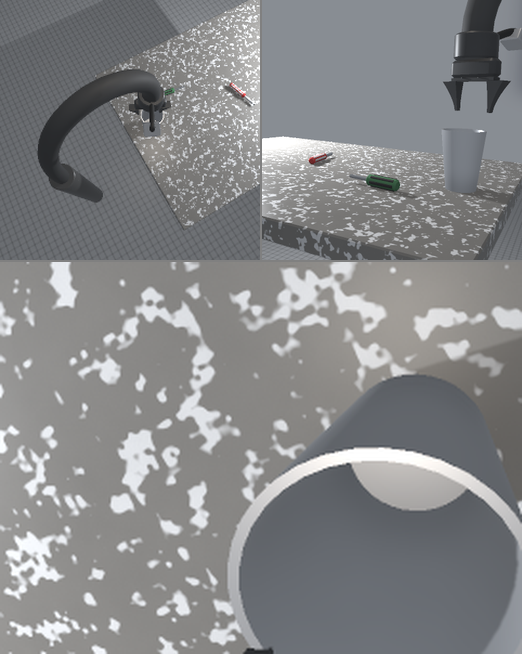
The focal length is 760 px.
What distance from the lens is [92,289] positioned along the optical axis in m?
0.28

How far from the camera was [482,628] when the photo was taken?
0.20 meters

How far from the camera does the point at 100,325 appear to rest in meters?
0.29

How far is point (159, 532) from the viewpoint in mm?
315
